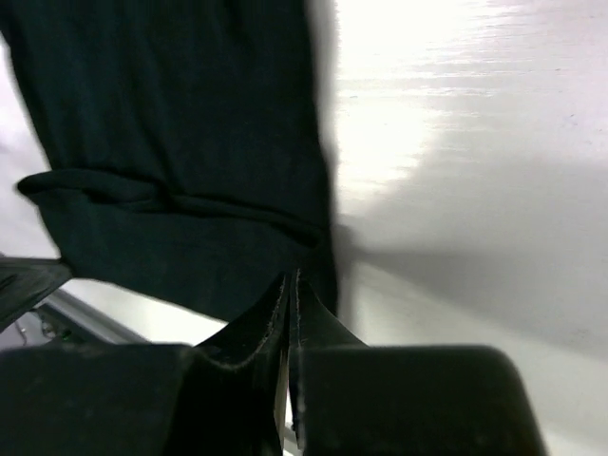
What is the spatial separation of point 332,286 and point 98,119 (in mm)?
165

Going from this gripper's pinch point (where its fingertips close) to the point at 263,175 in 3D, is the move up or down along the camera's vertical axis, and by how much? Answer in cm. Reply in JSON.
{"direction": "up", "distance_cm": 4.3}

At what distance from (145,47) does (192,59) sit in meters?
0.030

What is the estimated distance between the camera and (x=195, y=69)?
0.159m

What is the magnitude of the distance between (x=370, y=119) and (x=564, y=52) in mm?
56

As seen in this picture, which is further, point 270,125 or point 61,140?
point 61,140

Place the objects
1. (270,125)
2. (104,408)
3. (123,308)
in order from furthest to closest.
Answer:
(123,308), (270,125), (104,408)

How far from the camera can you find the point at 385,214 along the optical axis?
0.467 feet

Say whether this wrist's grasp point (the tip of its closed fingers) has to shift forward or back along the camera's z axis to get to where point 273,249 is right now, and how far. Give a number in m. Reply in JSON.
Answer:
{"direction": "forward", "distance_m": 0.023}

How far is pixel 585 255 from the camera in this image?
10.9 centimetres

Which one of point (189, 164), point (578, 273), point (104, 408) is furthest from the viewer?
point (189, 164)

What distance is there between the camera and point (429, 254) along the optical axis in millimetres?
139

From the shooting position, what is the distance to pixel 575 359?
12.4cm

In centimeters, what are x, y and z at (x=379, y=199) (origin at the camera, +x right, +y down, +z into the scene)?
(2.8, -1.2, 14.1)

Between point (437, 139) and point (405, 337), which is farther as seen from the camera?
point (405, 337)

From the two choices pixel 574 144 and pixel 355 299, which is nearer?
pixel 574 144

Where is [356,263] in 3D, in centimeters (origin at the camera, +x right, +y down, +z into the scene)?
(2.2, 1.4, 16.2)

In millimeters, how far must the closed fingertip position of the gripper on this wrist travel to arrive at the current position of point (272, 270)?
32

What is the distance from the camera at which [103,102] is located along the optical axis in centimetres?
20.5

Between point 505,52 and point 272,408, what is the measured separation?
0.104 metres

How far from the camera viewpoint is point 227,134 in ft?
0.540

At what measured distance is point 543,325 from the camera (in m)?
0.125

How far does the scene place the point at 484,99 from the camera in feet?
0.349

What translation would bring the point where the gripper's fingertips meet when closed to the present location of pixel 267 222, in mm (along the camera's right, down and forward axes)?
(-12, -23, 20)

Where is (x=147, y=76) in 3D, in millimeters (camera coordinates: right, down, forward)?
(-75, -73, 177)

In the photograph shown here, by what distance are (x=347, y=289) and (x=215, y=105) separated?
100 mm

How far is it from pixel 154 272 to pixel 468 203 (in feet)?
0.615
